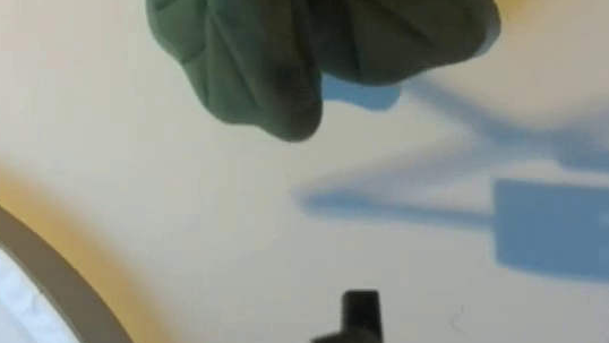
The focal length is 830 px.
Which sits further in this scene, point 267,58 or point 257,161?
point 257,161

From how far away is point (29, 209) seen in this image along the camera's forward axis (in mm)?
308

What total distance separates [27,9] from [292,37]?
11.7 centimetres

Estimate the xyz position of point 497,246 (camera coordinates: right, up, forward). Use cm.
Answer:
(6.0, -2.3, 25.3)

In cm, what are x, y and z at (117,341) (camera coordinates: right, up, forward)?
(-7.2, -6.6, 32.1)

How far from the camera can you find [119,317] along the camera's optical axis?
323 millimetres

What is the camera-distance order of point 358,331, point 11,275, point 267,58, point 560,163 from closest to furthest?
point 358,331 < point 267,58 < point 560,163 < point 11,275

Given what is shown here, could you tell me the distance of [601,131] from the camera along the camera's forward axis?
22.4 cm

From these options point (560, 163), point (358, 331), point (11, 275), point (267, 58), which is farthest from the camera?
point (11, 275)

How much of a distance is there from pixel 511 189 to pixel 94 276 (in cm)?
16.3

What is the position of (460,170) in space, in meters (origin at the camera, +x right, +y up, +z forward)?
(0.046, 0.000, 0.244)

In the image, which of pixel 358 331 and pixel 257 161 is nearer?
pixel 358 331

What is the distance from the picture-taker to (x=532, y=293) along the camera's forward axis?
258mm

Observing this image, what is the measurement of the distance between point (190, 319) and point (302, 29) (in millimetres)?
161

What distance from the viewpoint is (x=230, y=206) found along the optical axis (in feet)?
0.912

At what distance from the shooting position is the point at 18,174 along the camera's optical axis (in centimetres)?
30.0

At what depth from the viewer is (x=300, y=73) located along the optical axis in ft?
0.608

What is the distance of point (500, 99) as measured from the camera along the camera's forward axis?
22.8 centimetres

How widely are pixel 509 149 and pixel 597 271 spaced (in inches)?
1.91

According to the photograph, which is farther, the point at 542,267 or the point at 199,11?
the point at 542,267

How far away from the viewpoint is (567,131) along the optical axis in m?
0.227

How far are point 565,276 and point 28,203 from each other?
189mm

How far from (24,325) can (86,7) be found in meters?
0.141
